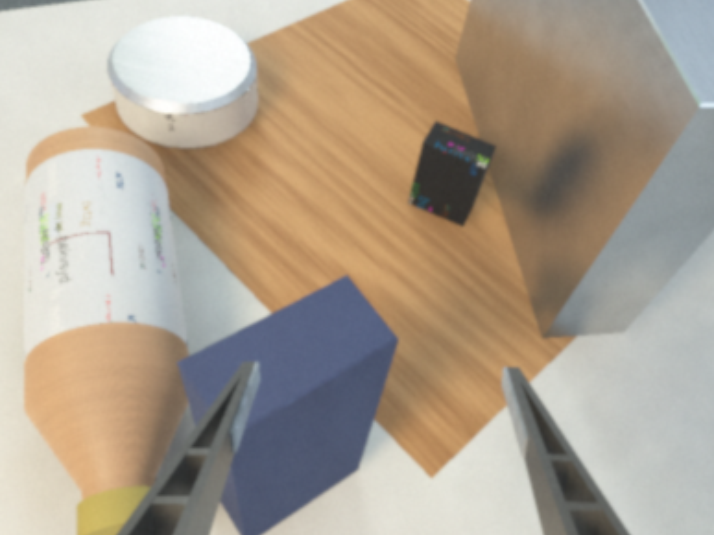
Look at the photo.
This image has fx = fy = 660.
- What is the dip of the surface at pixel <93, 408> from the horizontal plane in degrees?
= 29
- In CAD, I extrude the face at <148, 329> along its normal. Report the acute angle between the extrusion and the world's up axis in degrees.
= 38
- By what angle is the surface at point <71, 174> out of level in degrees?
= 10
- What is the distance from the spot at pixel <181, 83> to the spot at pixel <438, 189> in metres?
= 0.158
